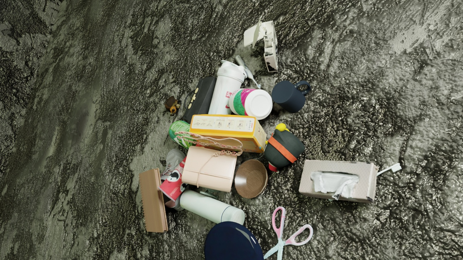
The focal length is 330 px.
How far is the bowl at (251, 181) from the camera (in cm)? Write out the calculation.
Edges: (250, 159), (250, 198)
True size ≈ 11.7 cm
Apparent size = 198 − 159 = 39 px
Depth = focal length × true size / apparent size = 330 × 11.7 / 39 = 99.0 cm
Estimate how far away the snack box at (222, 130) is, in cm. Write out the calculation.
Edges: (190, 126), (266, 136)
True size ≈ 22.9 cm
Apparent size = √((266 − 190)² + (136 − 126)²) = 77 px
Depth = focal length × true size / apparent size = 330 × 22.9 / 77 = 98.1 cm
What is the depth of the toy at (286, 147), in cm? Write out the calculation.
Edges: (269, 169), (300, 140)
True size ≈ 11.7 cm
Apparent size = √((300 − 269)² + (169 − 140)²) = 42 px
Depth = focal length × true size / apparent size = 330 × 11.7 / 42 = 91.9 cm
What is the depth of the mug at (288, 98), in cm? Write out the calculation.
Edges: (272, 90), (310, 90)
True size ≈ 11.2 cm
Apparent size = 310 − 272 = 38 px
Depth = focal length × true size / apparent size = 330 × 11.2 / 38 = 97.3 cm
